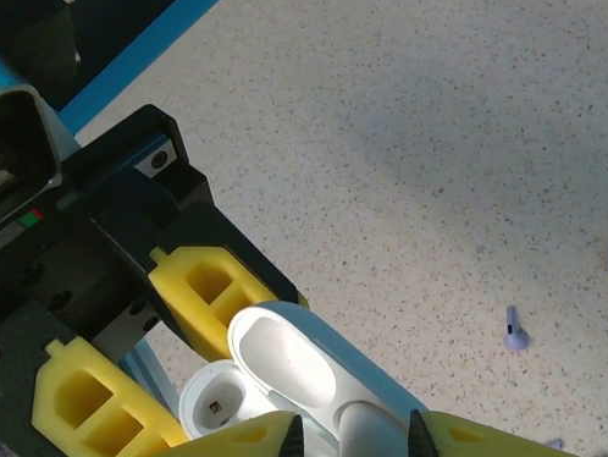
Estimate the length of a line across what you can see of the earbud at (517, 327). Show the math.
True span ≈ 2.9 cm
Edge pixels: (517, 314), (517, 351)
Span in the image = 351 - 314 = 37 px
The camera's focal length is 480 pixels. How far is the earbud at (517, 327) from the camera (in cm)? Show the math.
Depth = focal length × true span / span in the image = 480 × 2.9 / 37 = 37.6 cm
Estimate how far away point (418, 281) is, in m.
0.397
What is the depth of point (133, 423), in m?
0.113
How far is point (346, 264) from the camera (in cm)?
42.2
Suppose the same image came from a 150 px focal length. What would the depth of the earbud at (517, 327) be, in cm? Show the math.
Depth = focal length × true span / span in the image = 150 × 2.9 / 37 = 11.8 cm
